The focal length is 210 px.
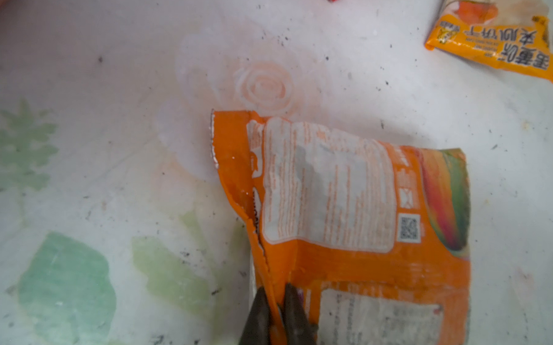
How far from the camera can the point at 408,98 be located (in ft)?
0.530

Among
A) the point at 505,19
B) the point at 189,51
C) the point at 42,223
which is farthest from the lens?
the point at 505,19

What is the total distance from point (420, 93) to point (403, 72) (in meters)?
0.022

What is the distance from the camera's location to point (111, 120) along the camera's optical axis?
0.096 meters

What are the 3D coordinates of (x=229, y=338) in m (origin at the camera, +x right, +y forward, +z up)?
(-0.024, 0.102, -0.079)

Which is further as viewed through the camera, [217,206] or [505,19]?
[505,19]

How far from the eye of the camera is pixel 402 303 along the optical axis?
0.281ft

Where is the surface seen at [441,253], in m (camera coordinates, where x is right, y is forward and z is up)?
(0.079, 0.097, -0.036)

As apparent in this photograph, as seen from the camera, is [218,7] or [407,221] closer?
[407,221]

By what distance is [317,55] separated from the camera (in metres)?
0.138

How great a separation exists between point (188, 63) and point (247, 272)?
10.8cm

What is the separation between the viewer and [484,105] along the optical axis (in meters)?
0.194

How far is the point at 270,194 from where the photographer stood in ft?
0.286

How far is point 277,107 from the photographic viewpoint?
124 millimetres

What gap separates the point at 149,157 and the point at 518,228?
310 mm

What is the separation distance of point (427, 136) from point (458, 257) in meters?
0.097

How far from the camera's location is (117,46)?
101 mm
